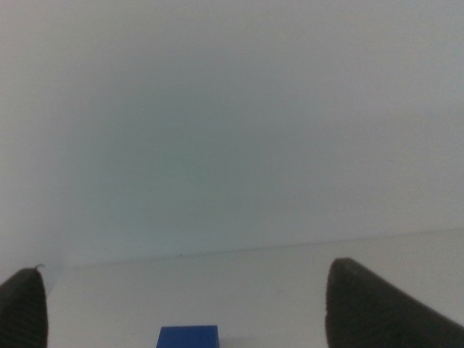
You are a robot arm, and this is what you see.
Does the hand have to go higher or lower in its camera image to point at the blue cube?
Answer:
Down, in the image.
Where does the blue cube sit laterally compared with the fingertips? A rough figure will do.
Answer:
About 1 centimeter right.
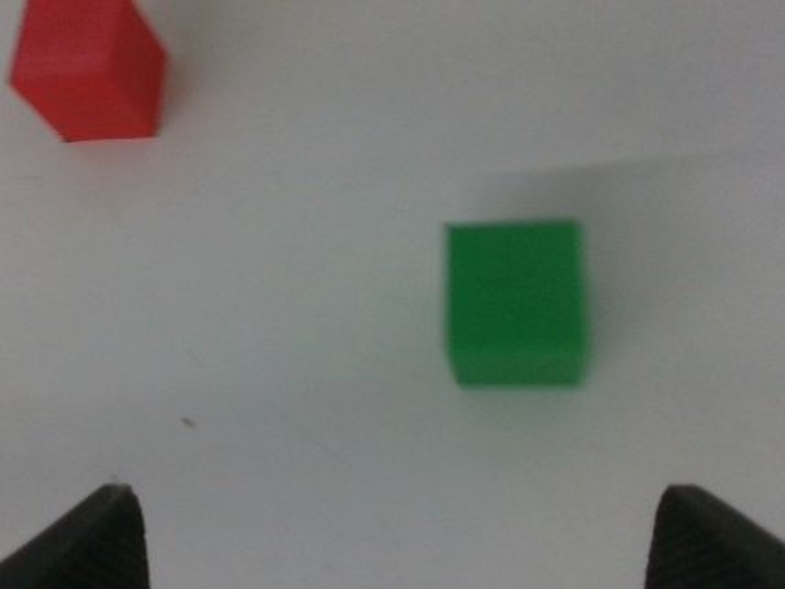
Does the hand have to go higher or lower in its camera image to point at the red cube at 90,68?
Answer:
Up, in the image.
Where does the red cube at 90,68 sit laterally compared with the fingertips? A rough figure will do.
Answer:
About 12 centimeters left.
